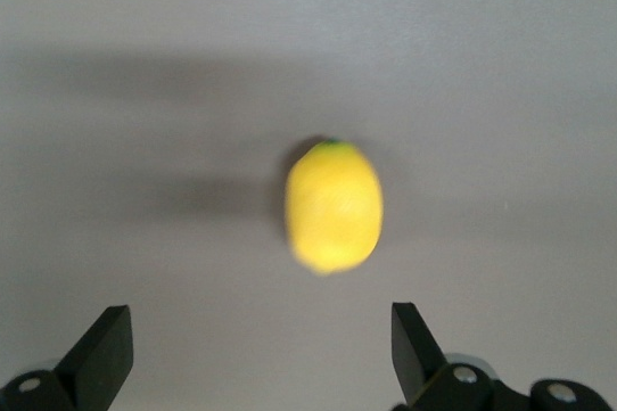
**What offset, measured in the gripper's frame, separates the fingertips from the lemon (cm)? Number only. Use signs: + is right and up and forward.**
[+3.8, +1.3, +9.8]

